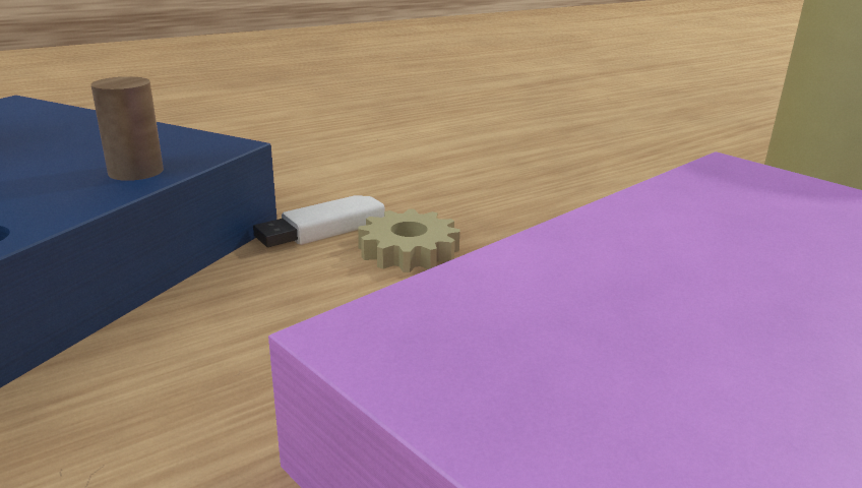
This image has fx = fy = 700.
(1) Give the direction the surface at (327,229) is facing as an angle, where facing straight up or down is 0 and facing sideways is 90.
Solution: Roughly 90°.
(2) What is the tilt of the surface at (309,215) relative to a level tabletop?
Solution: Roughly 0°.
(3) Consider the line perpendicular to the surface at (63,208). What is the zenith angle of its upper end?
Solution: Roughly 0°.
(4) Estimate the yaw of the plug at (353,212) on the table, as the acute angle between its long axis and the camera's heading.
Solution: Roughly 54°.
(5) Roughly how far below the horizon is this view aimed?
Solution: Roughly 26°.
